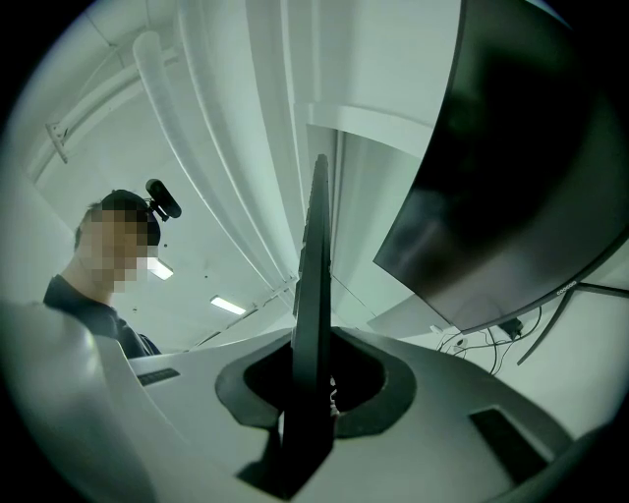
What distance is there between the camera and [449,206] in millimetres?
214

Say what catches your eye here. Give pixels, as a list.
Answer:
- keyboard (314, 306)
